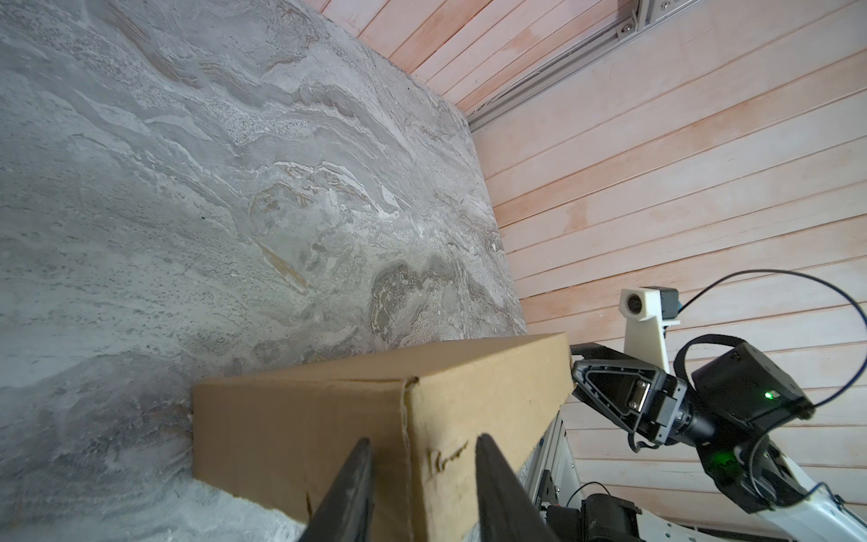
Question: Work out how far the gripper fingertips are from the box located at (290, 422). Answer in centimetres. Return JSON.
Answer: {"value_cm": 5.7}

